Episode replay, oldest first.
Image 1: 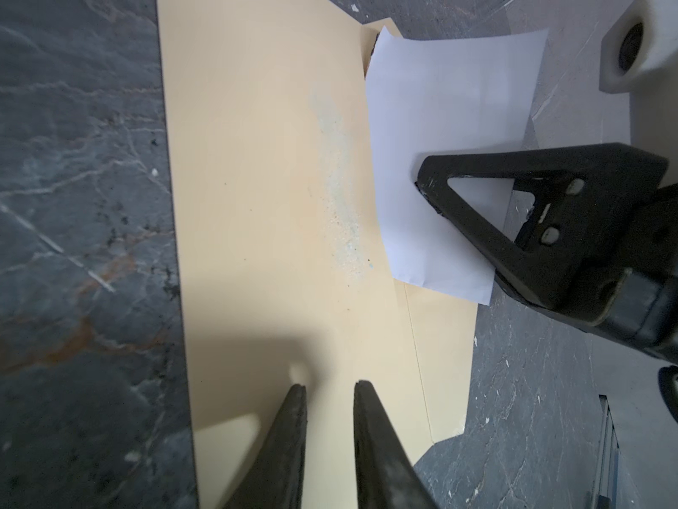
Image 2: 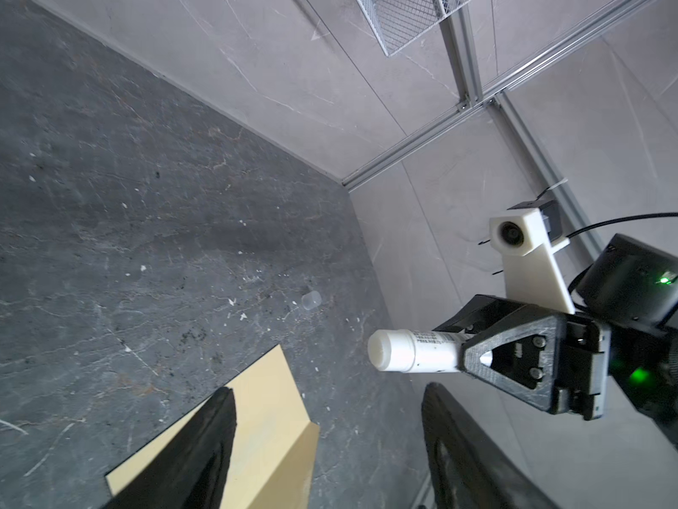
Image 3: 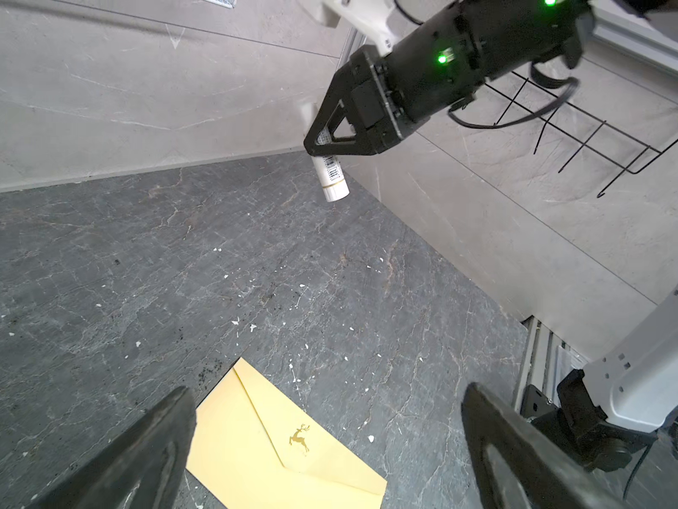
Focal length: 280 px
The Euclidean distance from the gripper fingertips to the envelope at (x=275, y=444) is 28 centimetres.
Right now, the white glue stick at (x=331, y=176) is 23 centimetres from the gripper tips.
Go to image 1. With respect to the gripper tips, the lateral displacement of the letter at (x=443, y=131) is 6 centimetres to the right.
